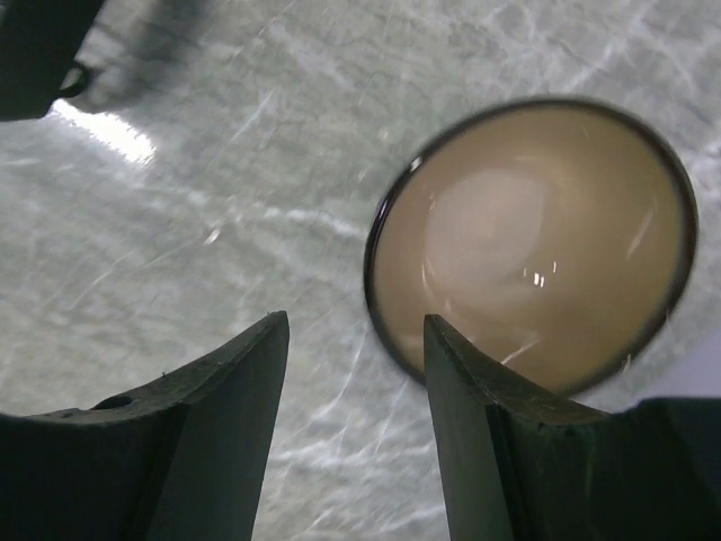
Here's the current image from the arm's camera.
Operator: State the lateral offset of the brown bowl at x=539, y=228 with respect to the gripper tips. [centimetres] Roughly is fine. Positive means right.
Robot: +9
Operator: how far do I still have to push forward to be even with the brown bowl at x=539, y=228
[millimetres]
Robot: 80
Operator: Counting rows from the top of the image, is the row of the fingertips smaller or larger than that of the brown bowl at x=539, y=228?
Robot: larger
